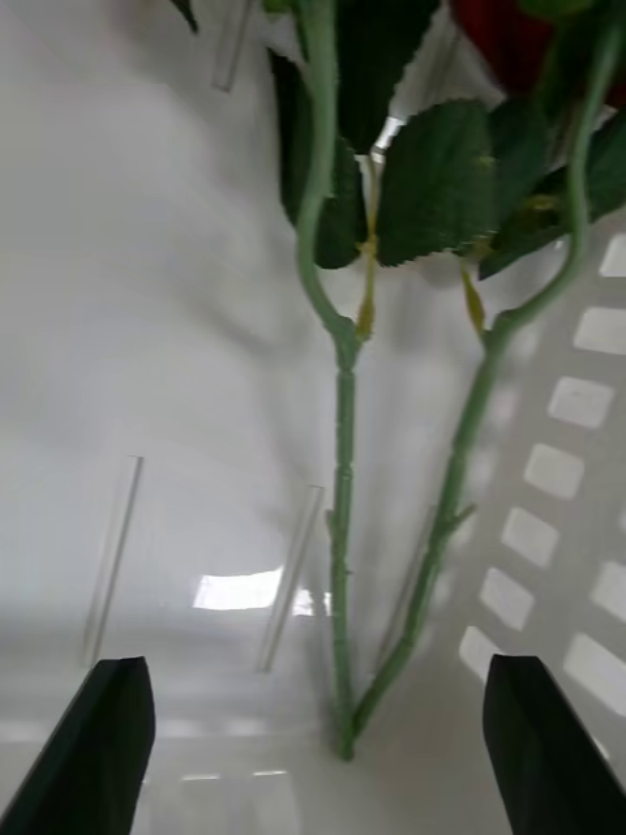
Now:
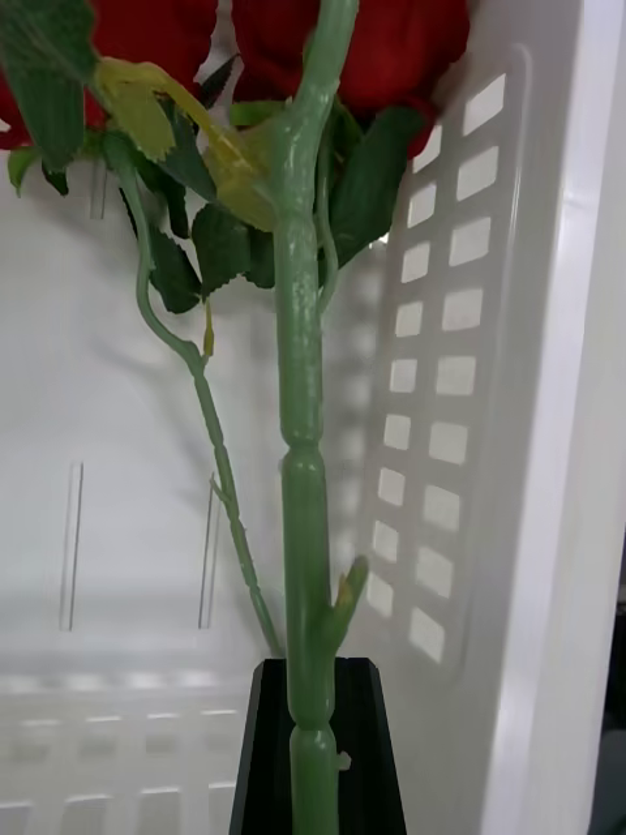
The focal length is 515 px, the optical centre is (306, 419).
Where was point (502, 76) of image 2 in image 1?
out of view
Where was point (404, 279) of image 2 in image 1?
[605, 272]
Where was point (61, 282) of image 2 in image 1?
[152, 184]
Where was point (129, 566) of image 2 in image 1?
[183, 595]
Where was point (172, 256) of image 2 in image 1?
[349, 183]
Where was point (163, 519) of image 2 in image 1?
[237, 540]
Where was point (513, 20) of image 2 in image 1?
out of view
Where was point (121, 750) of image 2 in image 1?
[154, 832]
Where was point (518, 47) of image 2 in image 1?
out of view
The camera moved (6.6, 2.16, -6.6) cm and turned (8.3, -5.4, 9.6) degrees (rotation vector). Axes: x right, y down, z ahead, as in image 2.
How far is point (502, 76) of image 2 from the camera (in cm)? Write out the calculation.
Same point in image 1: out of view, so can't triangulate
Depth: about 18.2 cm
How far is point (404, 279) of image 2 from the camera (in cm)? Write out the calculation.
Same point in image 1: (605, 272)
Lens distortion: small
Corrected for the turn = (605, 272) rotated by (-8.3, 5.4, -9.6) degrees = (637, 291)
Shift in x = 637 - 404 = 233 px
Pixels from centre = 637 - 306 = 331 px
Depth = (focal length * move right - pixels from centre * move ahead) / shift = (515 * 6.6 - 331 * (-6.6)) / 233 = (3399 - (-2184.6)) / 233 = 5583.6 / 233 = 24.0 cm
